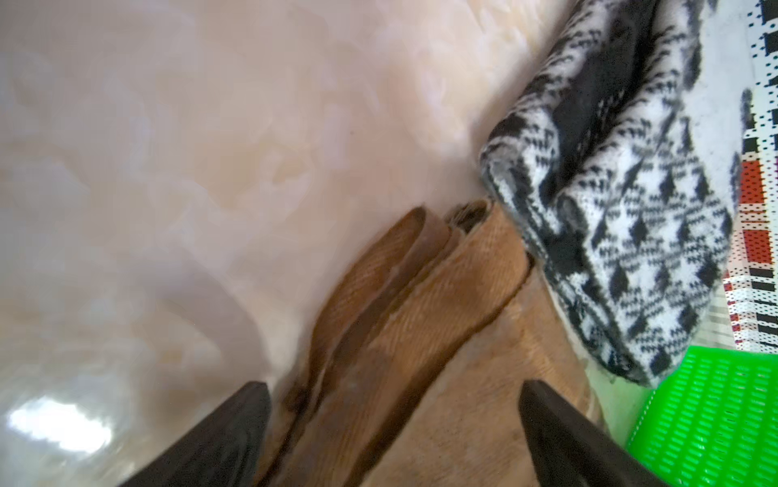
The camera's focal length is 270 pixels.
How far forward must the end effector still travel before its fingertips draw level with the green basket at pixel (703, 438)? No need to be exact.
For the fingertips to be even with the green basket at pixel (703, 438), the arm must advance 7 centimetres.
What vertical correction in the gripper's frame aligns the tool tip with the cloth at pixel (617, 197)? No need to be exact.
The TCP, moving up or down in the end effector's frame to center on the cloth at pixel (617, 197), needs to go 4 centimetres up.
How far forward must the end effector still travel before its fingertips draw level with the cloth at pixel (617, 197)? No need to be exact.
For the fingertips to be even with the cloth at pixel (617, 197), the arm must advance 8 centimetres.
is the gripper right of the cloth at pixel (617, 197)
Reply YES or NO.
NO
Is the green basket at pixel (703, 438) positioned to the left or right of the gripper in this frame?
The green basket at pixel (703, 438) is positioned to the gripper's right.
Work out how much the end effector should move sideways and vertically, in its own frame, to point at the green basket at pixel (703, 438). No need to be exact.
The in-plane displacement from the gripper axis to the green basket at pixel (703, 438) amounts to 26 centimetres right and 15 centimetres down.
